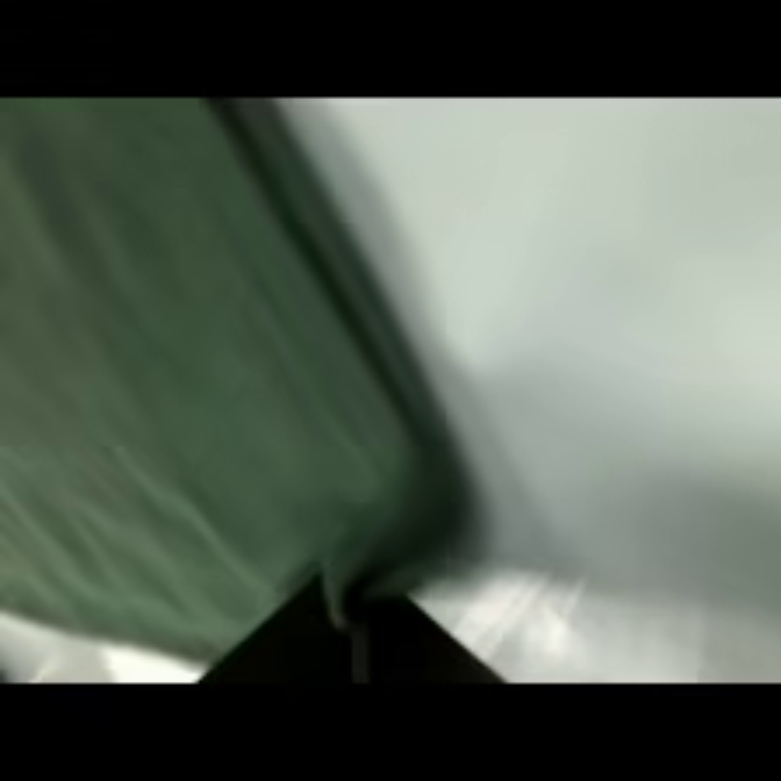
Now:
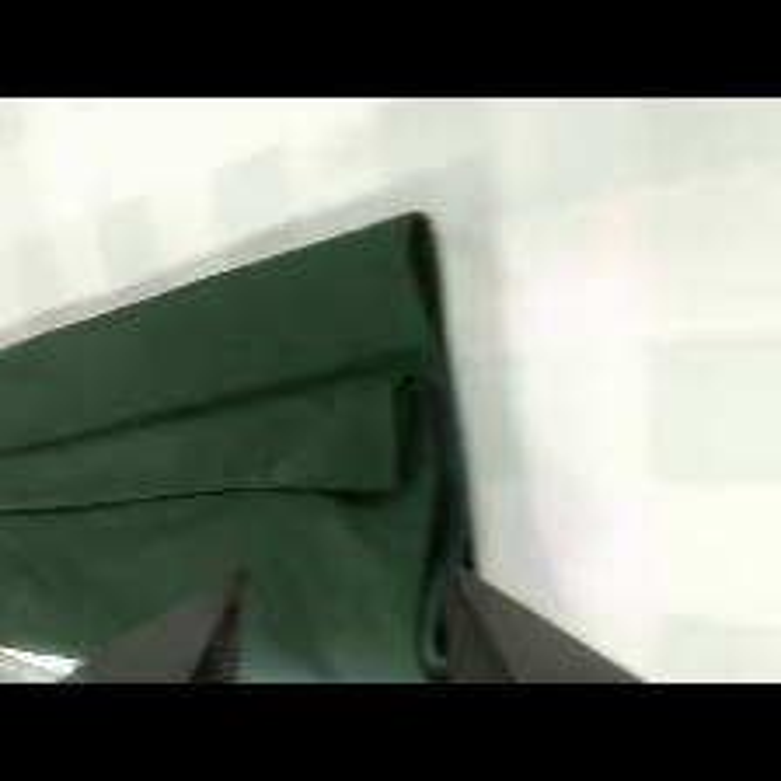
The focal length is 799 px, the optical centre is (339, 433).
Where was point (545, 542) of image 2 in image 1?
out of view
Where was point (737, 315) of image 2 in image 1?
out of view
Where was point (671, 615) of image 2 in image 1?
out of view
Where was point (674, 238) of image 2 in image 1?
out of view
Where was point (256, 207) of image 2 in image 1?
out of view
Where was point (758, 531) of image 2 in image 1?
out of view
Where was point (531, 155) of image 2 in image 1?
out of view
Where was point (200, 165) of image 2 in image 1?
out of view
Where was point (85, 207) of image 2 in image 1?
out of view
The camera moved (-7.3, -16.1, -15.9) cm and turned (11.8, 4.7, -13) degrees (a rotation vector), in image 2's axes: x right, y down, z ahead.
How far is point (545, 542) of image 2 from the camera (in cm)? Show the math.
Same point in image 1: out of view, so can't triangulate
Depth by eye ≈ 25.7 cm
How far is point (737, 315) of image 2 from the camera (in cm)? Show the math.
Same point in image 1: out of view, so can't triangulate
Depth by eye ≈ 20.1 cm
